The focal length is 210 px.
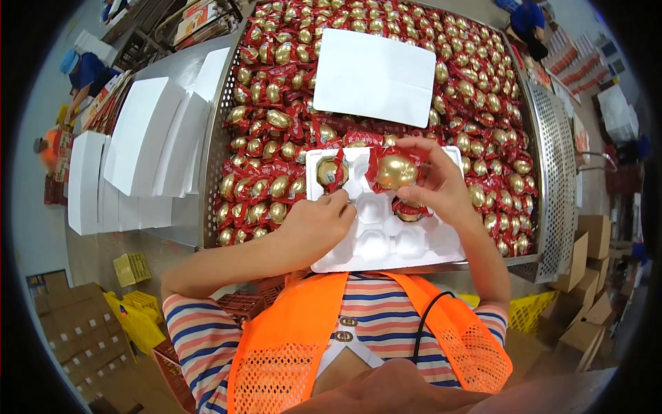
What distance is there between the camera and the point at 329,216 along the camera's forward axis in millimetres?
260

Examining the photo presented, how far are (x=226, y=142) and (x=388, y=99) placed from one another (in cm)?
43.4

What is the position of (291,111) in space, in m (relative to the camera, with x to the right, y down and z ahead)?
(-0.118, -0.248, 0.509)

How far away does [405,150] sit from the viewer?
23.8 centimetres

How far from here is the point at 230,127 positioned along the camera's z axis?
0.523 m

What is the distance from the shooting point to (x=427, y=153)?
0.775 ft

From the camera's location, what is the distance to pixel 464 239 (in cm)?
27.4

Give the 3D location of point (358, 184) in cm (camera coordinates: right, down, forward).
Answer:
(3.6, -3.5, 34.0)

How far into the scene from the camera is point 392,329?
234mm

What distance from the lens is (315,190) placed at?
0.336 metres

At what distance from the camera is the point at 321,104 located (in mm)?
406

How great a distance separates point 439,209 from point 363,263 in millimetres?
150

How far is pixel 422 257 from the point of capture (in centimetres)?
32.1

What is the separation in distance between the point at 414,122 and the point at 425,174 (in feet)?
0.778

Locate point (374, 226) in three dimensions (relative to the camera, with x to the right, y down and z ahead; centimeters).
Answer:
(6.9, 3.5, 38.3)
